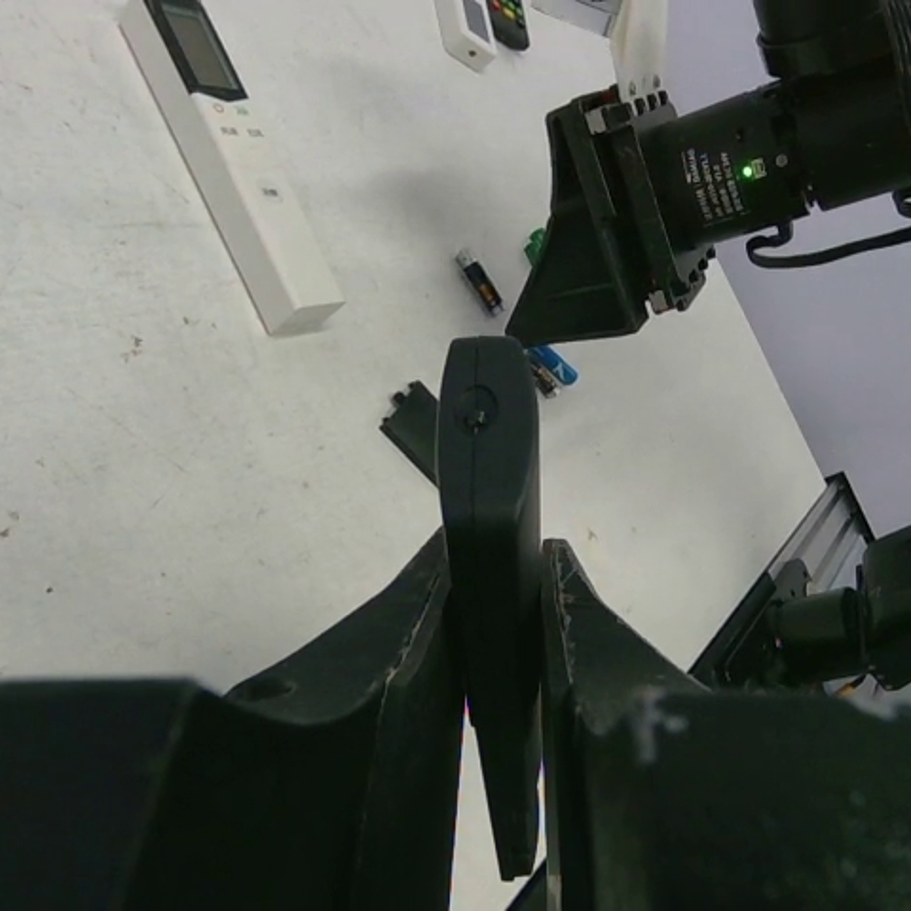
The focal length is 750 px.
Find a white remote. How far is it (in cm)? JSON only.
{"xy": [211, 114], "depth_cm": 30.5}
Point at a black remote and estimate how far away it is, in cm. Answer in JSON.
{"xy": [509, 29], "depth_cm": 57.1}
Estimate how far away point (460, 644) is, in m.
0.112
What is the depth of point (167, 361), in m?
0.281
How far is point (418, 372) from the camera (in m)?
0.381
